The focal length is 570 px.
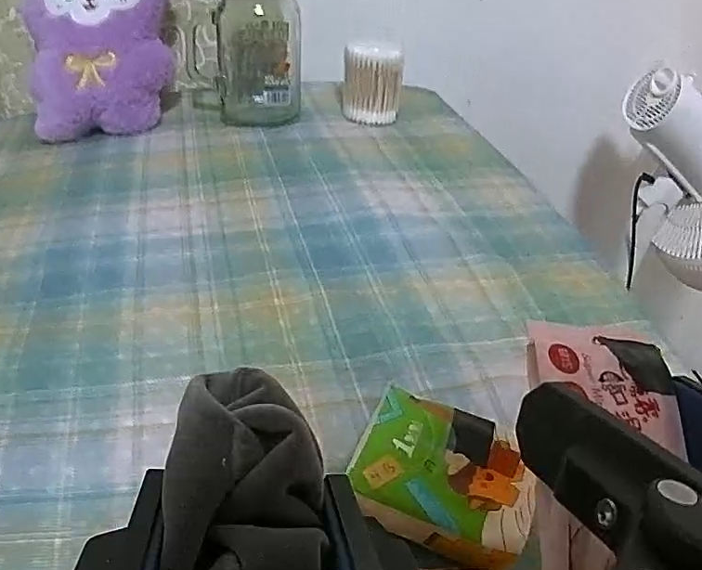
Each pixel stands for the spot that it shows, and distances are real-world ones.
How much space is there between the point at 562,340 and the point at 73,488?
0.19 metres

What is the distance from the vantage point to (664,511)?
0.07 m

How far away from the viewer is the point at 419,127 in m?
0.53

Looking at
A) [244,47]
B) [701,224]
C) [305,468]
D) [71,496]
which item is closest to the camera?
[305,468]

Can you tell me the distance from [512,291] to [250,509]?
270 millimetres

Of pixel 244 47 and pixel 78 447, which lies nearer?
pixel 78 447

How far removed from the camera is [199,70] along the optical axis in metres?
0.57

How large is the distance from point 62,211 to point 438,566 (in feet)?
1.10

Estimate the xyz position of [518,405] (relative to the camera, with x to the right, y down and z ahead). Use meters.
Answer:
(0.081, 0.055, 0.262)

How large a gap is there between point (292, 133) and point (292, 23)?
101mm

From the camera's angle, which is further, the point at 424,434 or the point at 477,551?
the point at 424,434

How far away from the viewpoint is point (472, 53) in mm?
638

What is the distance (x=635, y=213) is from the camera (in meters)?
0.64

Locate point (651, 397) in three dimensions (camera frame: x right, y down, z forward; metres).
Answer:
(0.074, 0.025, 0.123)

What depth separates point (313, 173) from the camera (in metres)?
0.43

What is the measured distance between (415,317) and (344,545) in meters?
0.22

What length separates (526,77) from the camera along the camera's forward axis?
67.3 centimetres

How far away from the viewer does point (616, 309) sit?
33.1 cm

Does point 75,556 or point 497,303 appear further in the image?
point 497,303

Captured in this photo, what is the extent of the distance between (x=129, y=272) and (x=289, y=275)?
0.309 feet

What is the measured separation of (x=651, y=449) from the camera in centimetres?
8.4

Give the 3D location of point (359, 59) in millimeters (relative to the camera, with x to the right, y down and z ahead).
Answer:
(14, -205, 496)

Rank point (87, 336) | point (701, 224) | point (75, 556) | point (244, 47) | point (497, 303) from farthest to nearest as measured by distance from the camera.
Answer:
1. point (701, 224)
2. point (244, 47)
3. point (497, 303)
4. point (87, 336)
5. point (75, 556)
